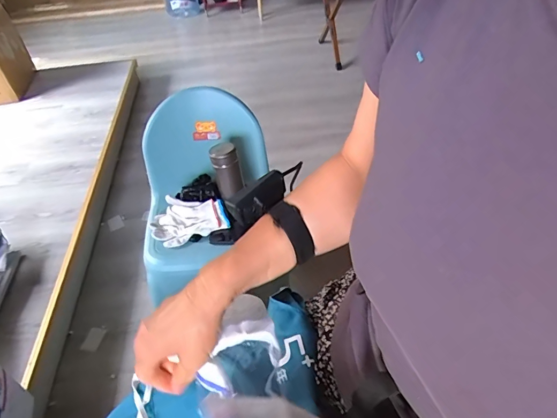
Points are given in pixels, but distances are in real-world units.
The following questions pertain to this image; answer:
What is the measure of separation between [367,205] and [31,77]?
1978 millimetres

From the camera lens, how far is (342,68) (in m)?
2.12

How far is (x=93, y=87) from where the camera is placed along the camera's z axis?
1.71 meters

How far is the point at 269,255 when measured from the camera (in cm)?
38.4

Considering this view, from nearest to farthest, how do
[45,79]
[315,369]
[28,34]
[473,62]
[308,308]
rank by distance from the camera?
[473,62]
[315,369]
[308,308]
[45,79]
[28,34]

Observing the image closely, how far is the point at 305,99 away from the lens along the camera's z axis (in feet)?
6.61

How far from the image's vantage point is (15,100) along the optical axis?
5.255ft

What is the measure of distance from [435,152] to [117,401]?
99.3 cm

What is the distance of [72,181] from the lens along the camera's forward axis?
4.247 feet

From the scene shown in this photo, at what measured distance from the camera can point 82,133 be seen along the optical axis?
1.48 meters

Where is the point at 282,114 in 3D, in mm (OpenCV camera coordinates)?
(18, -454, 1870)

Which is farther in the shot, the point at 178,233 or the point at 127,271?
the point at 127,271

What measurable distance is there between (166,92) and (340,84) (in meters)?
0.92

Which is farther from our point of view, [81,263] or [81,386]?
[81,263]

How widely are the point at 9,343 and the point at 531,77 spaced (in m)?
1.08

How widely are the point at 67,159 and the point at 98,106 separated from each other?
1.262 feet

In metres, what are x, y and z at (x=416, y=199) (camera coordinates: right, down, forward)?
(0.081, -0.006, 0.232)

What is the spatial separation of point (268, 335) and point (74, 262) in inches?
37.67

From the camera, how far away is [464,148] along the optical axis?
7.77 inches

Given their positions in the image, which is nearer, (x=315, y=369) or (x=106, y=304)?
(x=315, y=369)

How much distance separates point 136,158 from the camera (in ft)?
5.06

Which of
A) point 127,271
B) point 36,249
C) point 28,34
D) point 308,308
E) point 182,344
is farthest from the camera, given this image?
point 28,34

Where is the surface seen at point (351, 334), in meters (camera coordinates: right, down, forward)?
(0.073, 0.125, 0.393)
